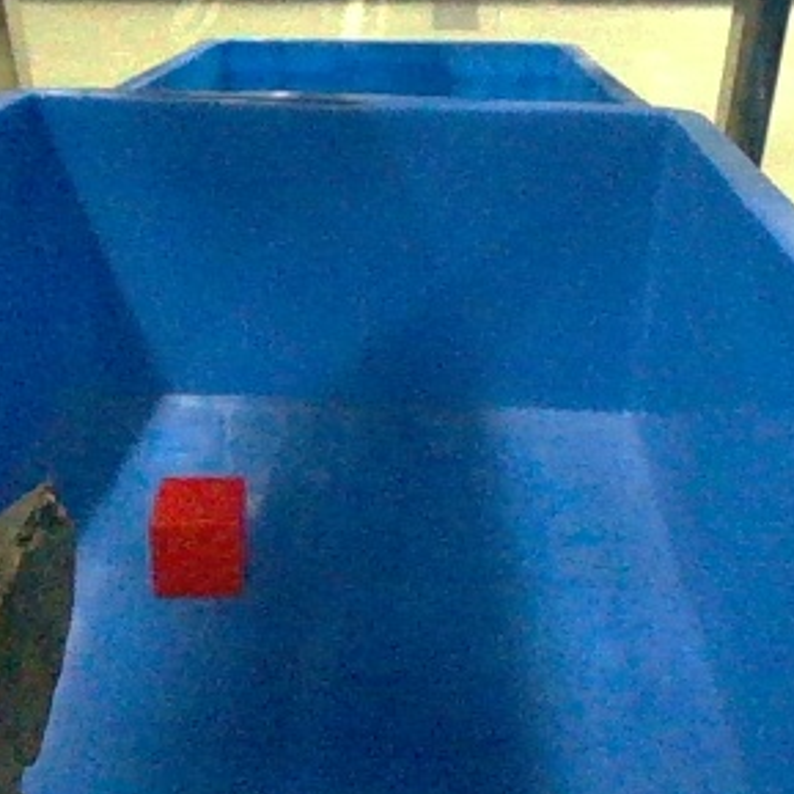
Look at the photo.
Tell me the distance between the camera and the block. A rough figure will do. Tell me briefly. Somewhere near 436 mm.
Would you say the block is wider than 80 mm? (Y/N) N
